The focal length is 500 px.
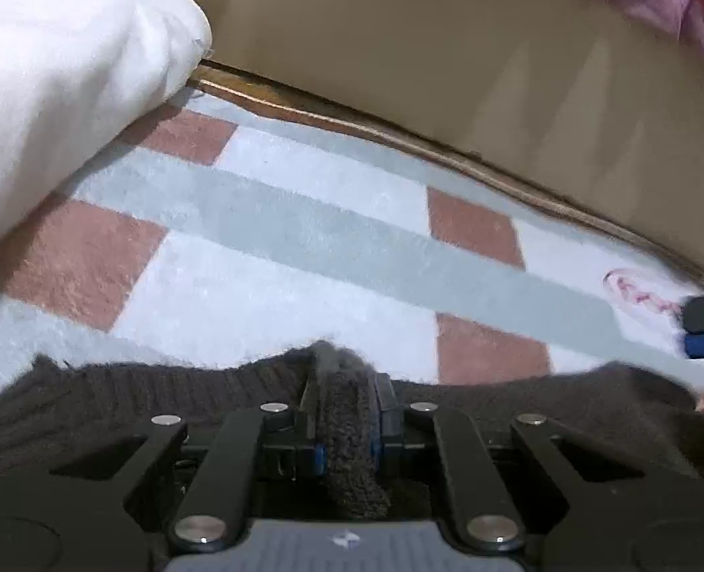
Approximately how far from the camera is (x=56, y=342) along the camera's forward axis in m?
0.155

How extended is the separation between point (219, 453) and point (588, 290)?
1.004 ft

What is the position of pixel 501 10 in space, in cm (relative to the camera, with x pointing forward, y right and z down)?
(34.0, 12.1, -21.9)

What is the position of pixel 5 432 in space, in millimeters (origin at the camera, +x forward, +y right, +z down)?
(110, -97, 42)

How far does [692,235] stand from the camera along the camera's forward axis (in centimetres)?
42.6

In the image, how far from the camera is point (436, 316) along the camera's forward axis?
0.800 ft

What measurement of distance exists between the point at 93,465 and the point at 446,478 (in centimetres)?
6.1

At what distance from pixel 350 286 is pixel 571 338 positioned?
13.7 centimetres

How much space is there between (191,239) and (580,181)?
35.4cm

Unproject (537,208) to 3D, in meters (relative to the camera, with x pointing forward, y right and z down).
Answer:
(0.393, 0.156, -0.064)

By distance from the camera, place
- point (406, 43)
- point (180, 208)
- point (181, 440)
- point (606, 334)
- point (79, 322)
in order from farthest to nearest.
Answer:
1. point (406, 43)
2. point (606, 334)
3. point (180, 208)
4. point (79, 322)
5. point (181, 440)

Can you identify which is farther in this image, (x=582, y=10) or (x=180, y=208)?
(x=582, y=10)

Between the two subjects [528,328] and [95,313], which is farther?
[528,328]

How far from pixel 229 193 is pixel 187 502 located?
213 millimetres

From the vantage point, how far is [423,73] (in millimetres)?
384

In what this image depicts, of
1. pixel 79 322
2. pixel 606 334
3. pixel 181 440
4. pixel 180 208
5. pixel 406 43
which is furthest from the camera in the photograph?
pixel 406 43

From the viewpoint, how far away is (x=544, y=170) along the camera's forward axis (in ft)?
1.371

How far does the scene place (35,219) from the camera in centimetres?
19.0

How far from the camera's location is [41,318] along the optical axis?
158 mm

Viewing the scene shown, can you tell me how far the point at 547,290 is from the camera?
300 mm

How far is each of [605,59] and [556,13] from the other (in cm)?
5.8

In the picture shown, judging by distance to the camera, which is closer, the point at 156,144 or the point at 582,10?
the point at 156,144

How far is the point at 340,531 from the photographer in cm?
6.3
